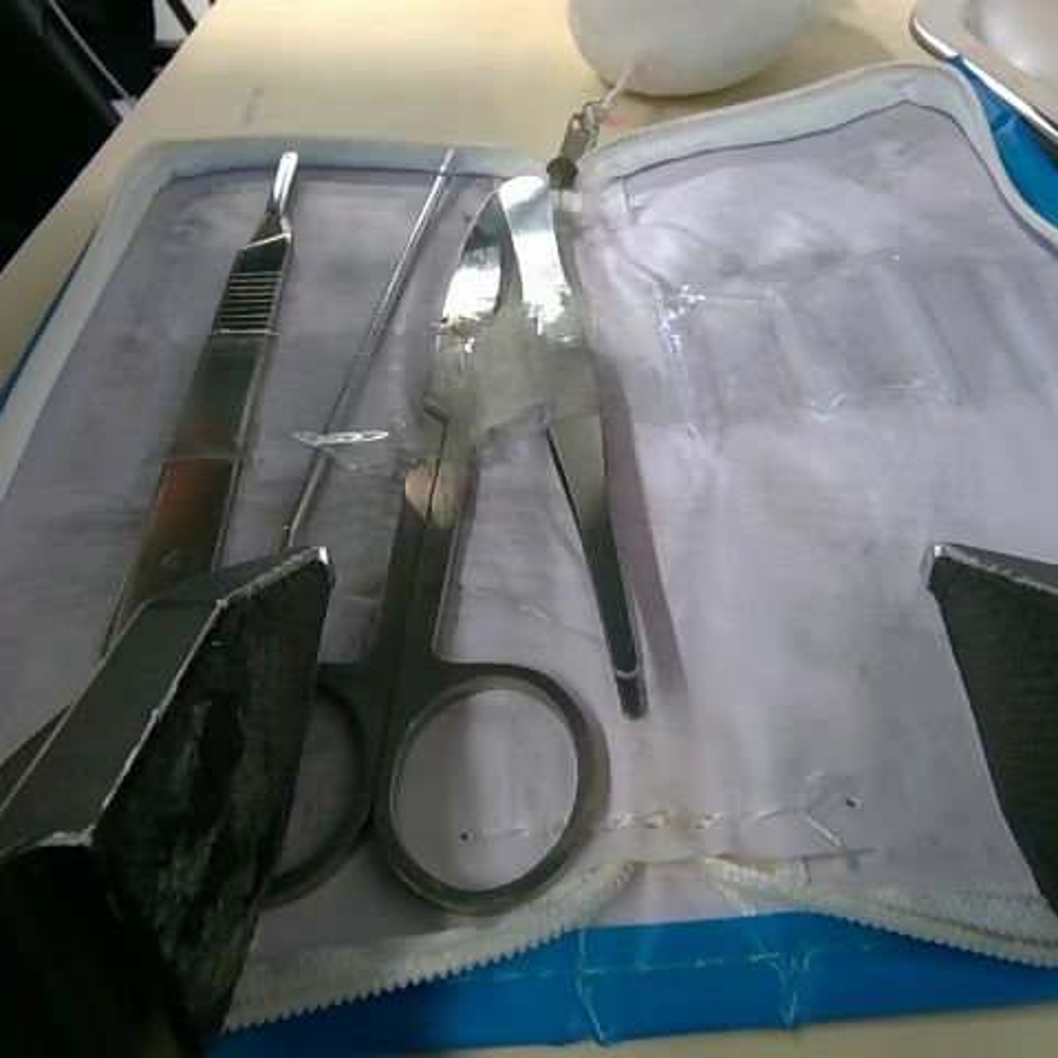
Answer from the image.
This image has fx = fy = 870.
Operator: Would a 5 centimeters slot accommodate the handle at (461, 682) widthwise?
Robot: Yes.
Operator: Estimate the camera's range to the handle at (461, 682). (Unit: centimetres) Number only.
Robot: 10
